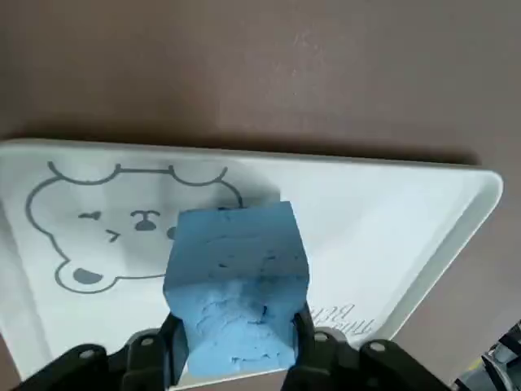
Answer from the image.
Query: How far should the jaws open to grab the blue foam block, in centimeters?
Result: Approximately 5.5 centimeters
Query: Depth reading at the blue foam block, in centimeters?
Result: Approximately 12.2 centimeters
